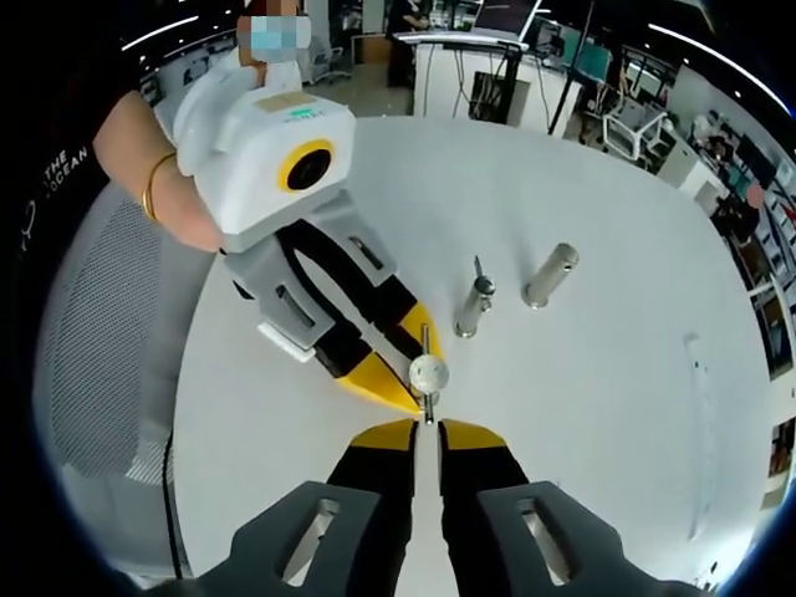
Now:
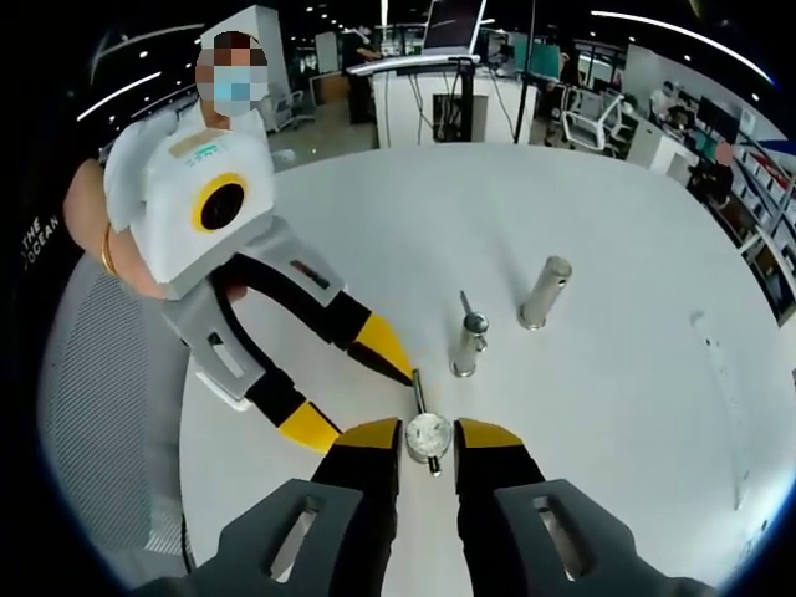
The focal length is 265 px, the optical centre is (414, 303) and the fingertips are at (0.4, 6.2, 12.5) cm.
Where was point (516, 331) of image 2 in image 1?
[519, 305]
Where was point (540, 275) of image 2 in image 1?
[548, 258]
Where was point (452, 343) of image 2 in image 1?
[457, 306]
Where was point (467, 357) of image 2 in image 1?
[470, 317]
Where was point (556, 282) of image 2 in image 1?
[562, 267]
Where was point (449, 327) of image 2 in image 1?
[457, 291]
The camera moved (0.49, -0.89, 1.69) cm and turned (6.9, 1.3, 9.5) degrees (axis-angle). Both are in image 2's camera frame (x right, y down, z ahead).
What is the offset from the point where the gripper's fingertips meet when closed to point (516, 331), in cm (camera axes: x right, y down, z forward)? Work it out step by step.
Same point in image 1: (519, 305)
Lens distortion: too large to triangulate
Depth by eye ≈ 19.9 cm
Right of the camera ≈ 8.2 cm
Down from the camera ≈ 2.3 cm
Offset = (right, down, depth) − fingertips = (8.2, 2.3, 19.9) − (0.4, 6.2, 12.5) = (7.8, -3.9, 7.4) cm
Between the fingers? no
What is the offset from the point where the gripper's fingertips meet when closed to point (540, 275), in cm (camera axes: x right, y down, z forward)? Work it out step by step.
Same point in image 1: (548, 258)
Lens distortion: small
With the camera's turn undone = (548, 258) rotated by (-6.9, -1.3, -9.5) degrees = (532, 270)
Shift in x = 532 − 540 = -8 px, too small to triangulate
Depth by eye ≈ 16.5 cm
Right of the camera ≈ 8.6 cm
Down from the camera ≈ -1.9 cm
Offset = (right, down, depth) − fingertips = (8.6, -1.9, 16.5) − (0.4, 6.2, 12.5) = (8.2, -8.1, 4.0) cm
Between the fingers? no
